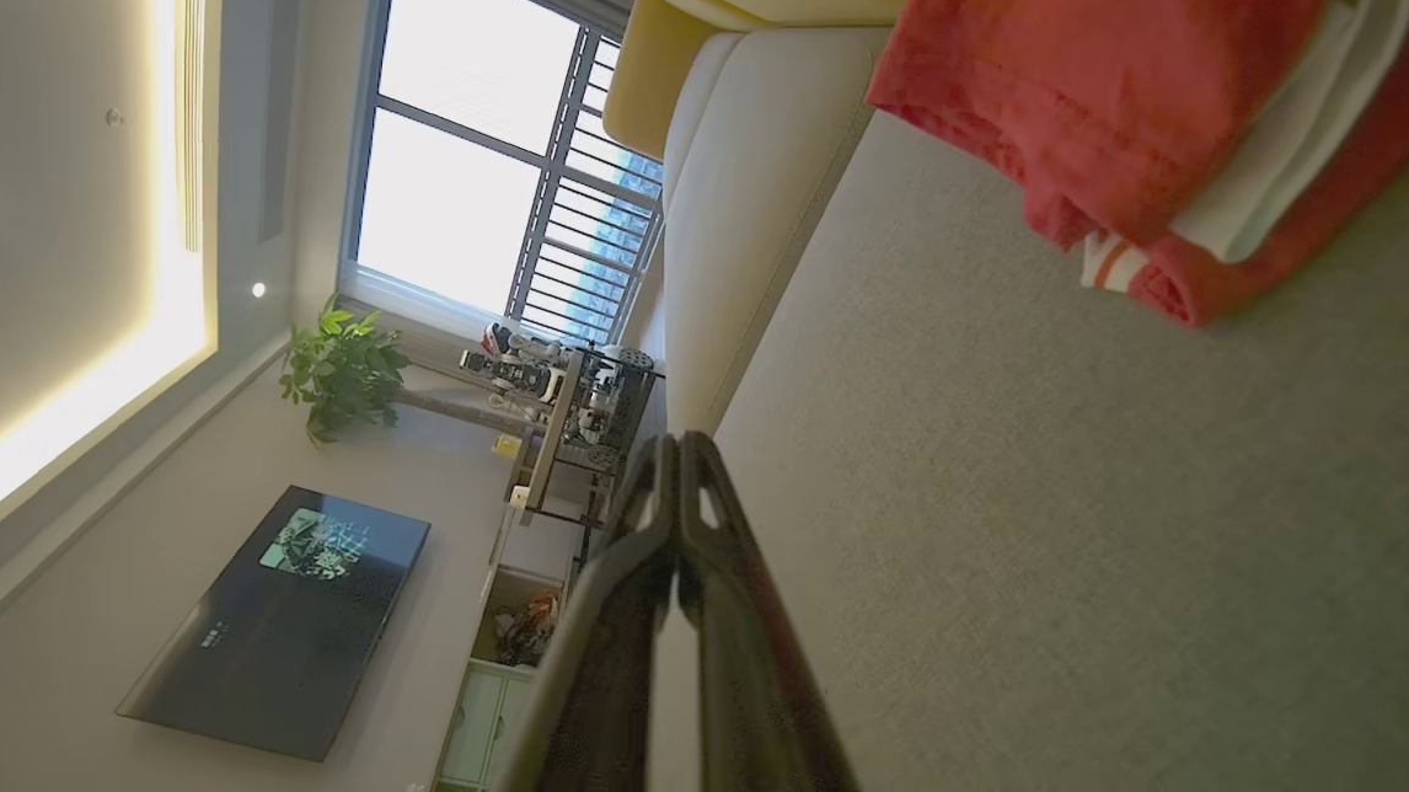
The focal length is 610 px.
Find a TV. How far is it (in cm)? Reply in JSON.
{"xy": [250, 683], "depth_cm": 218.7}
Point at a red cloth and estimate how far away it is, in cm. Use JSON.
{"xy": [1096, 43], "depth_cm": 14.4}
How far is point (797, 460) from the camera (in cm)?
32.2
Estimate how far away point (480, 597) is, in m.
2.840
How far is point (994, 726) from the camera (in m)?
0.169
